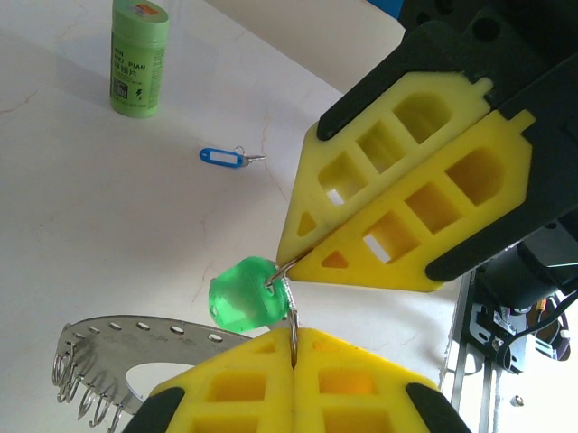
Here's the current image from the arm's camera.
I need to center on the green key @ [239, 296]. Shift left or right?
left
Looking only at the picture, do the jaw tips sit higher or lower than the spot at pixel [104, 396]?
higher
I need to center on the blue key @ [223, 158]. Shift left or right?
left
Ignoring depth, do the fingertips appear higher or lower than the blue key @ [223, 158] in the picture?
lower
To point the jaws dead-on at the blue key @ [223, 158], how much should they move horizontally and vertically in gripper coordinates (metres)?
left 0.08, down 0.04
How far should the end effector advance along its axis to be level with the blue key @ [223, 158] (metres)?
0.32
